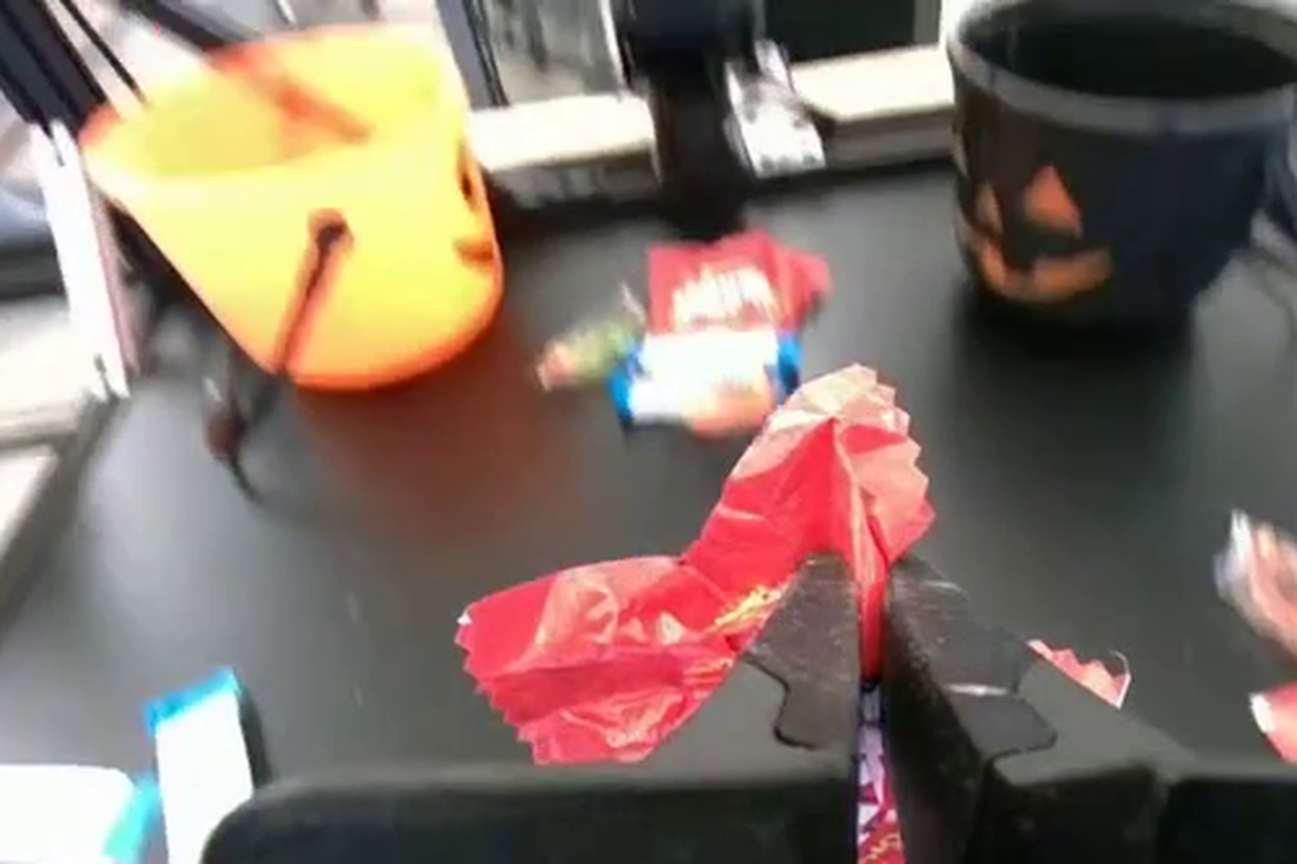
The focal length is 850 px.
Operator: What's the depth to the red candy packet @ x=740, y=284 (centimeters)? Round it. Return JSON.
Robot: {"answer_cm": 48}
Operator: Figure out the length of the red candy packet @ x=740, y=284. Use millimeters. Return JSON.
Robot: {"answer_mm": 106}
